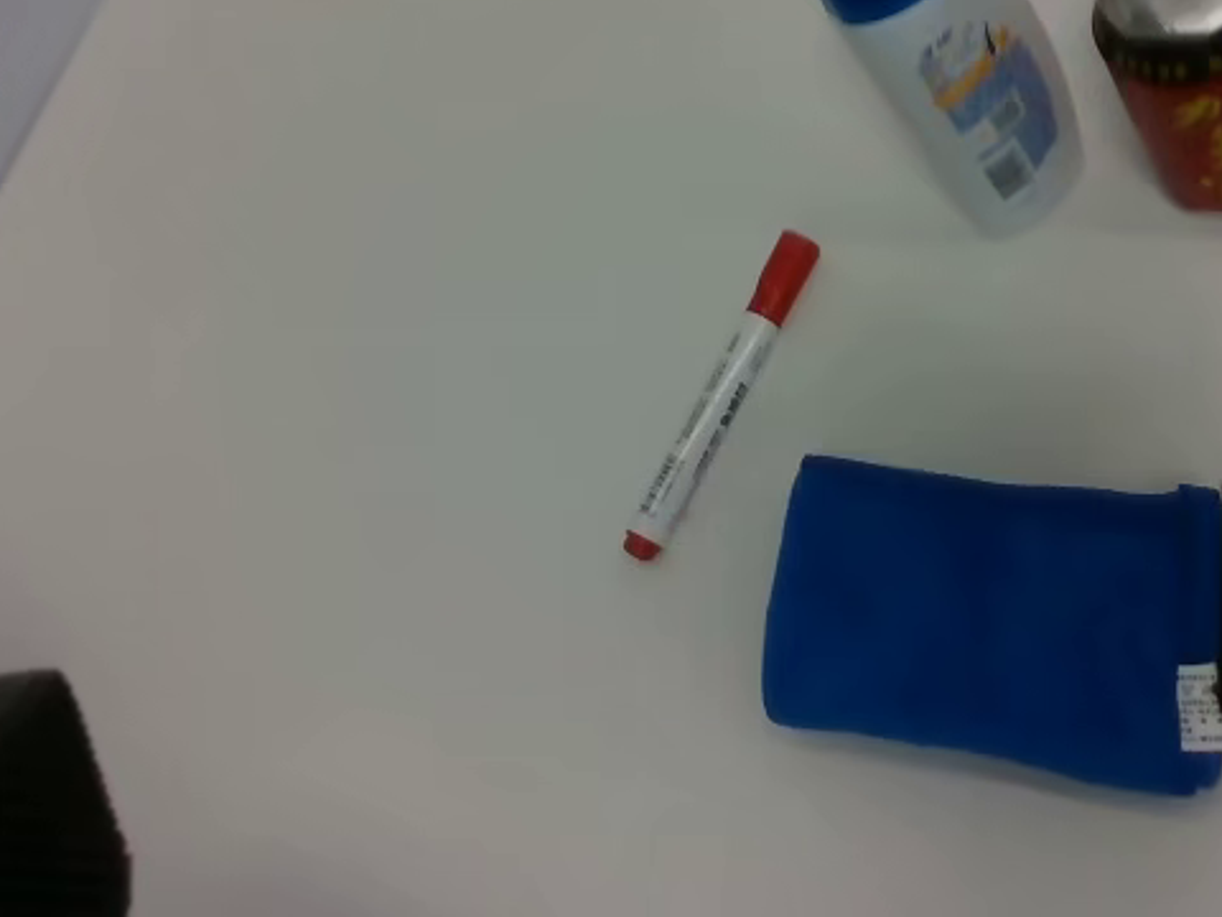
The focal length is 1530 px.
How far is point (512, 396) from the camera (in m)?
0.754
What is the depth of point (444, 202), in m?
0.851
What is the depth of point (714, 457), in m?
0.678
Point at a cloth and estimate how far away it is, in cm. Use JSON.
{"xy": [1006, 622], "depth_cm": 53.8}
